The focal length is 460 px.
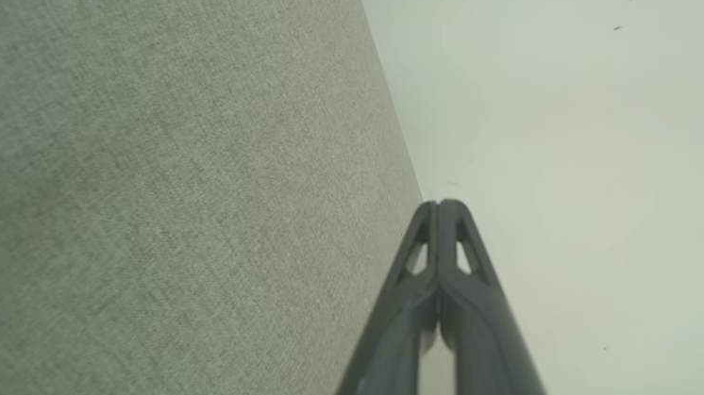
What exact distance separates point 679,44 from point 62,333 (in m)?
0.613

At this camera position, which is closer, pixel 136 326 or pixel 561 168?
pixel 136 326

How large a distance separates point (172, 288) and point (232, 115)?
78mm

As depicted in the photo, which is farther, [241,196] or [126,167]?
[241,196]

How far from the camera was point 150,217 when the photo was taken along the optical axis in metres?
0.172

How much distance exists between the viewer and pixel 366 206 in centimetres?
33.3

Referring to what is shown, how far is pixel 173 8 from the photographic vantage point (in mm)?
190

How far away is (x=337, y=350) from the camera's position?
0.268m

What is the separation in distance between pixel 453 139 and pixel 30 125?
529 millimetres

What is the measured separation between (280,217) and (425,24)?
398 millimetres

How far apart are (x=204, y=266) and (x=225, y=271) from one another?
1.1cm

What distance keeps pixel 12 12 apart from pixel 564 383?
3.054 ft

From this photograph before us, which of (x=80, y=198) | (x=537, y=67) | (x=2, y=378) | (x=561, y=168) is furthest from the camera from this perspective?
(x=561, y=168)

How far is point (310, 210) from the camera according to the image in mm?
260

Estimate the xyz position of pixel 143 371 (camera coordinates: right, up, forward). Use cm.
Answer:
(-6.6, -5.7, 16.5)

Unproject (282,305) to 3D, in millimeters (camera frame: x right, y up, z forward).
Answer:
(-31, -51, 228)

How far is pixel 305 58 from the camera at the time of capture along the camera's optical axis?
28.4cm

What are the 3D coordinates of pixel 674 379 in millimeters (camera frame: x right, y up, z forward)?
(581, -336, 763)

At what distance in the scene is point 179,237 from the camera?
0.181m

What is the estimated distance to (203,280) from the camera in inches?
7.45

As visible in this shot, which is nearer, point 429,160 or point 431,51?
point 431,51

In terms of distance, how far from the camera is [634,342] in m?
0.734

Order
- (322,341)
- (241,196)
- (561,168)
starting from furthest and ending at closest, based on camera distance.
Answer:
(561,168) → (322,341) → (241,196)
